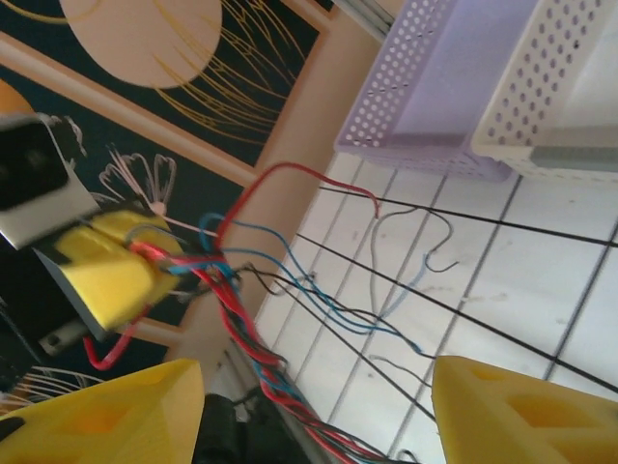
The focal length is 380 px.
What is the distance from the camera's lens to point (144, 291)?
174mm

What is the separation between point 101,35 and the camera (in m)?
0.615

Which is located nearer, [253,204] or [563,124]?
[563,124]

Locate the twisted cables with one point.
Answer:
(256, 360)

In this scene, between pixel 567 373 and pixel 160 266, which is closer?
pixel 160 266

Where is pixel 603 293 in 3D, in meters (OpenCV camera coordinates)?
(0.223, 0.043, 0.286)

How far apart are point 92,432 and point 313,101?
2.580ft

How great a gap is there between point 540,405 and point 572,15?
16.55 inches

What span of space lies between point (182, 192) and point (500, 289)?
22.22 inches

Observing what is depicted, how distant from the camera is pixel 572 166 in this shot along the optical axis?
0.267 metres

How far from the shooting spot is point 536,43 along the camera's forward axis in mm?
345

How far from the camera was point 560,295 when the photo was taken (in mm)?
309

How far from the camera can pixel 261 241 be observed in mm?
789

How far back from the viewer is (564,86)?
0.367m

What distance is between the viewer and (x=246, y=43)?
0.713m

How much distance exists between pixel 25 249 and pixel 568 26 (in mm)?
469

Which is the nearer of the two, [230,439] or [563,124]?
[563,124]

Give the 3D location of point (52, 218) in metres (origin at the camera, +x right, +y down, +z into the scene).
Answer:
(-0.144, -0.010, 0.212)
